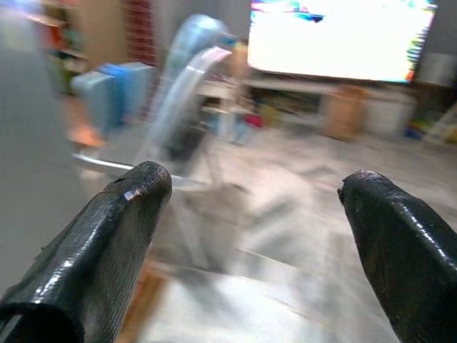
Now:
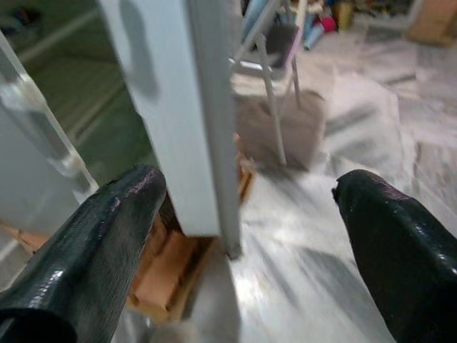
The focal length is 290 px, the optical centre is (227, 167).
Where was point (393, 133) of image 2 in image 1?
[310, 225]
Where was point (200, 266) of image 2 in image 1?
out of view
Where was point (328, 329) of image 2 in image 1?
out of view
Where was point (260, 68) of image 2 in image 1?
hidden
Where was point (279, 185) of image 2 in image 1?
[194, 292]
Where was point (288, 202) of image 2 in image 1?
[203, 313]
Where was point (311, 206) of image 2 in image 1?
[228, 316]
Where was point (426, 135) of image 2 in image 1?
[340, 226]
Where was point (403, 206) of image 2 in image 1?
on the gripper
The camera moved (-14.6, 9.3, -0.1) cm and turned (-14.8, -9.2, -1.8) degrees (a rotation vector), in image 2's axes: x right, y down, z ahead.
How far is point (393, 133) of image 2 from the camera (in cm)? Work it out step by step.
Match in image 1: (310, 225)
Lens distortion: small
Corrected for the turn = (310, 225) rotated by (14.8, 9.2, 1.8) degrees = (360, 154)
Disparity in x = 360 - 393 = -33 px
Pixels from centre = 360 - 227 = 133 px
Depth = (focal length · move right - pixels from centre · move ahead) / disparity = (290 · (-14.6) - 133 · (-0.1)) / (-33) = (-4234 - (-13.3)) / (-33) = -4220.7 / (-33) = 127.9 cm
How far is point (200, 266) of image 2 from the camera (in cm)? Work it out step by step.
Match in image 1: out of view, so can't triangulate
Depth by eye ≈ 86.4 cm
